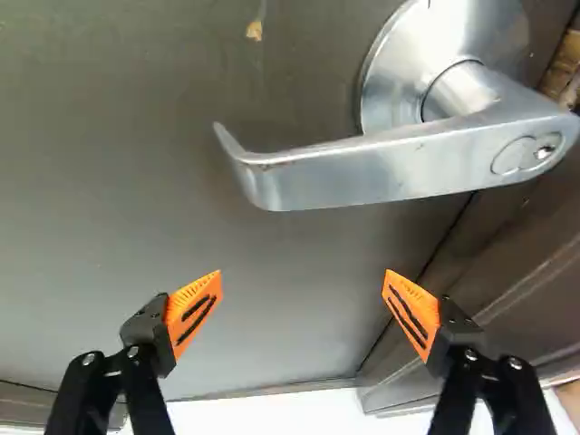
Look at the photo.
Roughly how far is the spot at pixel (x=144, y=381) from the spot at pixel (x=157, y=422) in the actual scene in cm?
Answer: 2 centimetres
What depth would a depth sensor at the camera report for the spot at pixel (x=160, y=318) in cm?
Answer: 12 centimetres
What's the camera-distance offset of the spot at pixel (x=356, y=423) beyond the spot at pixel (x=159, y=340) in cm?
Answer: 60 centimetres
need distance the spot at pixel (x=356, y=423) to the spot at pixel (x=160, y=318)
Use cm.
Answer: 89 centimetres
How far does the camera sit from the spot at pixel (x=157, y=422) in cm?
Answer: 8 centimetres
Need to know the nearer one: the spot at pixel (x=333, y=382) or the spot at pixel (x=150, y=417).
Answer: The spot at pixel (x=150, y=417)
